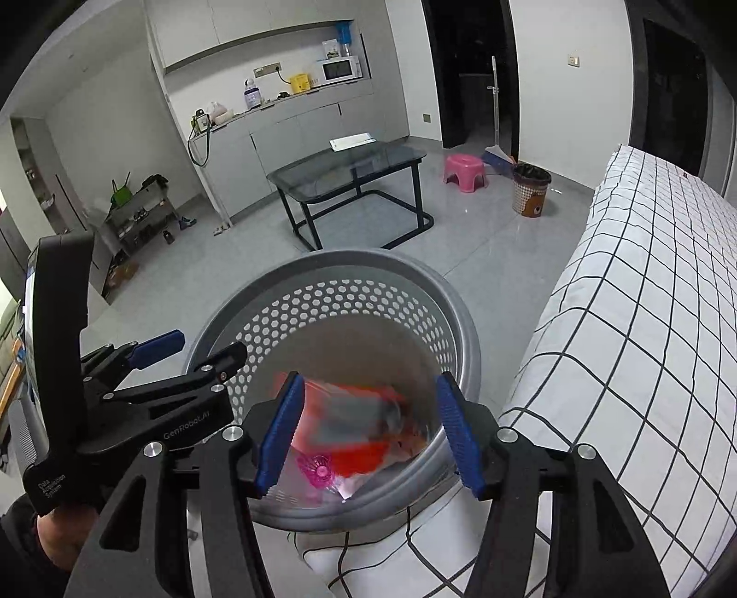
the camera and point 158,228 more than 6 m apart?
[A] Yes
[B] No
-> B
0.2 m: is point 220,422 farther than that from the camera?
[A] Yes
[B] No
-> B
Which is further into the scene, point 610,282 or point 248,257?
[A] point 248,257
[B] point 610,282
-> A
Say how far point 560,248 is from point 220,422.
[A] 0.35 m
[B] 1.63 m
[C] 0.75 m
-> B
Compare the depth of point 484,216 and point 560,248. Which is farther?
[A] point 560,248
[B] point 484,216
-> B
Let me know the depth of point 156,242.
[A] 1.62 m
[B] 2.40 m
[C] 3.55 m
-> B
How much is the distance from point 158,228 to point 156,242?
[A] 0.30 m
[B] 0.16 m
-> A
